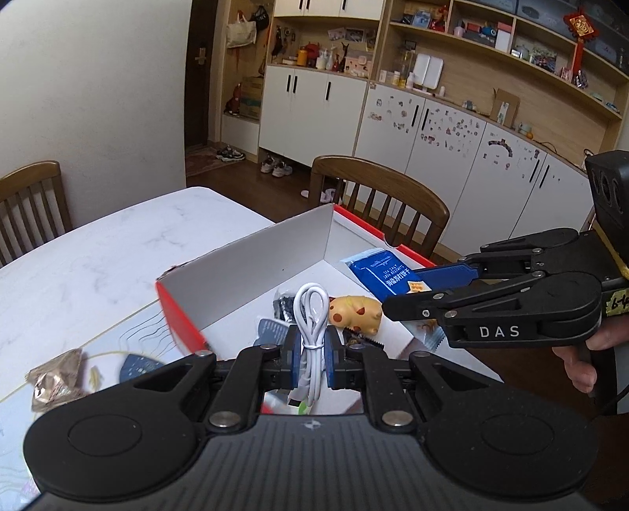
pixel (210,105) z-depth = 106 inches
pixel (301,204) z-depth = 88 inches
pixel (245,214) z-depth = 23 inches
